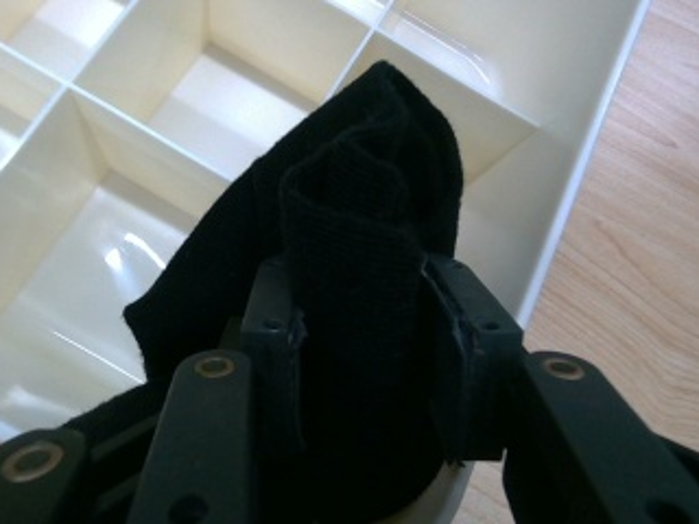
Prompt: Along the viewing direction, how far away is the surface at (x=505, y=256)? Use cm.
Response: Maybe 11.5 cm.

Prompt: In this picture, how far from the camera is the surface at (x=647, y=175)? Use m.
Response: About 0.215 m from the camera.

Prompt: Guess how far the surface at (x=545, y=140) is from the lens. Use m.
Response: It's roughly 0.134 m from the lens.

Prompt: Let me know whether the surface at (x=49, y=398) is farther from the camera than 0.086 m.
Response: Yes.

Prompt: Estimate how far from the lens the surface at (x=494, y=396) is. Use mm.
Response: 74 mm, roughly.

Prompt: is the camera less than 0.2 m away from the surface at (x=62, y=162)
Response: Yes.

